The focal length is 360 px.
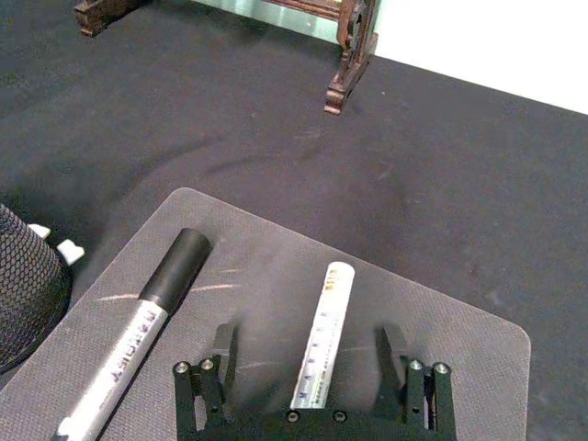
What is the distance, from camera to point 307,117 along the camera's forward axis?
0.286m

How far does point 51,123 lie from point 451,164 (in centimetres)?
30.1

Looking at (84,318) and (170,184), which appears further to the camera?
(170,184)

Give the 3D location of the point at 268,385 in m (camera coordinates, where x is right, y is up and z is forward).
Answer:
(-0.011, -0.080, 0.174)

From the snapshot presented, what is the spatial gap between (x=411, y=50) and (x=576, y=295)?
235 mm

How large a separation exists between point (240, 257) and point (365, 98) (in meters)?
0.178

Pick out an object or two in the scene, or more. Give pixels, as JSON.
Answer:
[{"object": "water-based marker", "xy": [323, 335]}]

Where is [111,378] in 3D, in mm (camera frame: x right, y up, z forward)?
(-80, -70, 159)

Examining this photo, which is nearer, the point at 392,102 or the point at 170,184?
the point at 170,184

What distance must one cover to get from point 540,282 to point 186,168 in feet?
0.772

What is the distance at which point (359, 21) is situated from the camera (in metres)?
0.256

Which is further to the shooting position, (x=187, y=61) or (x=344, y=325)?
(x=187, y=61)

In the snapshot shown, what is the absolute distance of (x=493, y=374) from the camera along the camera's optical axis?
0.592 feet

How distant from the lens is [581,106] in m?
0.294

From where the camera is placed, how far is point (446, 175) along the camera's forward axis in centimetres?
25.6

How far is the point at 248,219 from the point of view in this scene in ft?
0.750

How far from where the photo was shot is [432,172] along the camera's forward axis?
25.7cm

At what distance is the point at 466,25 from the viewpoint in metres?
0.288
